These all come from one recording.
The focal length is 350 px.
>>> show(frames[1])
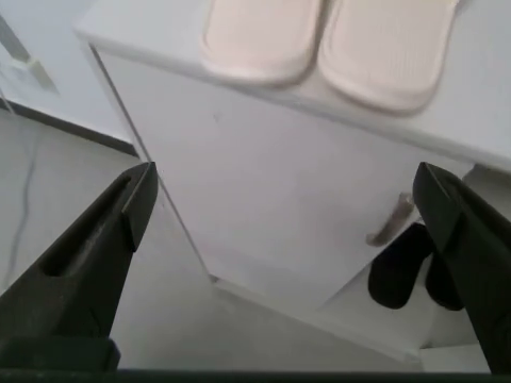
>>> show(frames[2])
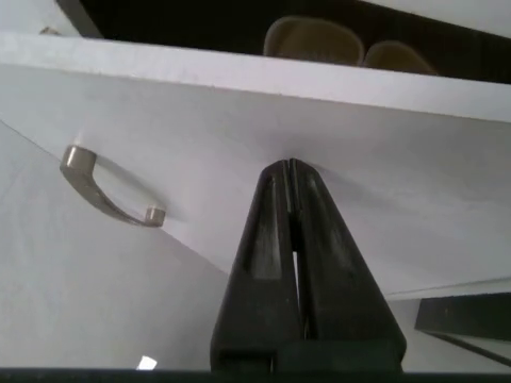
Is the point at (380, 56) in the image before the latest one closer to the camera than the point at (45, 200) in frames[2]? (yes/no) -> Yes
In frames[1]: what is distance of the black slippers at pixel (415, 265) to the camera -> 66.1 centimetres
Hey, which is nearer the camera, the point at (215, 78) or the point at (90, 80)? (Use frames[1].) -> The point at (215, 78)
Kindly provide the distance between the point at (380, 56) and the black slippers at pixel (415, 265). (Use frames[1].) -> 53.9 centimetres
